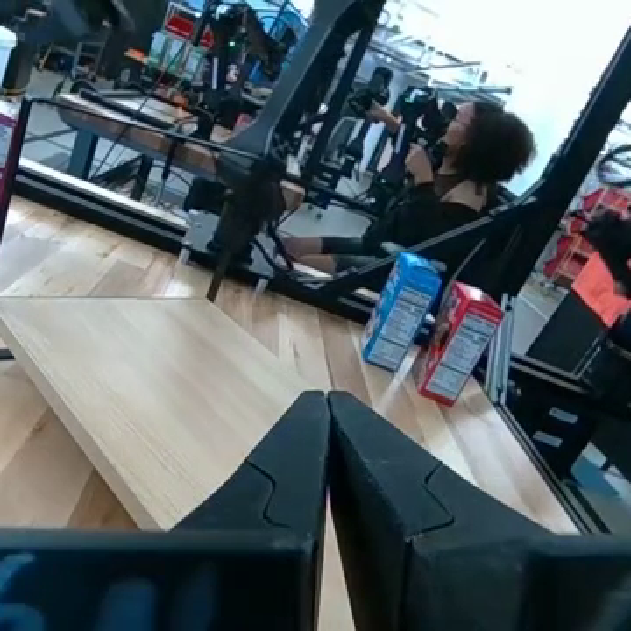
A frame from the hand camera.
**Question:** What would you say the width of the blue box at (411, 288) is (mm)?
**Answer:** About 54 mm.

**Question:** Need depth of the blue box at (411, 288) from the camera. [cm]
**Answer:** About 63.9 cm.

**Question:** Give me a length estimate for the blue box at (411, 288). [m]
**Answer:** About 0.136 m.

